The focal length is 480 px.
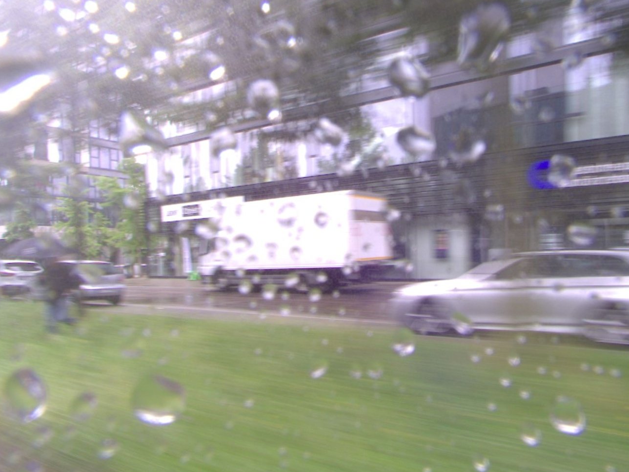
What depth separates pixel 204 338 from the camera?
7.51 meters

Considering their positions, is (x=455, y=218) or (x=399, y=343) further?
(x=455, y=218)

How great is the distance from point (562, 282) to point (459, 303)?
1.65 metres

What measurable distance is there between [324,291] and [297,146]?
12103 millimetres

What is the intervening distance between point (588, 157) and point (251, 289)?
1420cm

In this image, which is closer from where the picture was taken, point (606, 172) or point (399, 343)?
point (399, 343)

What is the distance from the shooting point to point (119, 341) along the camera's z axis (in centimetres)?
802

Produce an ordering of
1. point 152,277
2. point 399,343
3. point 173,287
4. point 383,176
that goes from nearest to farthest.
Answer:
1. point 399,343
2. point 383,176
3. point 173,287
4. point 152,277

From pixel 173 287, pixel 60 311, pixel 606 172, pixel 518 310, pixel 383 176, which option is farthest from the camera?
pixel 173 287

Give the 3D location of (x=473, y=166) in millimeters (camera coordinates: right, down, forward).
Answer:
(6384, -2696, 18783)

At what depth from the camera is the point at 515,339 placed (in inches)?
209

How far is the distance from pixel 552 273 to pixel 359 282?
959 centimetres

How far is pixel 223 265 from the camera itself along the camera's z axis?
20.1m

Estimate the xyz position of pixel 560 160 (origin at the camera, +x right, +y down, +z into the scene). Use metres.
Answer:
(9.19, -2.71, 17.14)

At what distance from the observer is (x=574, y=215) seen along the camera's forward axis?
16.6m

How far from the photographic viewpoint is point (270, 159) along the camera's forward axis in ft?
100

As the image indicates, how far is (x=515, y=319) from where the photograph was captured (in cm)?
532

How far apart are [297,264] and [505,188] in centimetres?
1271

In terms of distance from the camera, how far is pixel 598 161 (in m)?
17.0

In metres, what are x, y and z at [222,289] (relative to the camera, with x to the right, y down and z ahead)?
(-3.66, 2.11, 19.88)

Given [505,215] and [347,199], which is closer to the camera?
[505,215]

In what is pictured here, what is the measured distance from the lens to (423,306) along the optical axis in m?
8.19

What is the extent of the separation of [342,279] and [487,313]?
908 cm
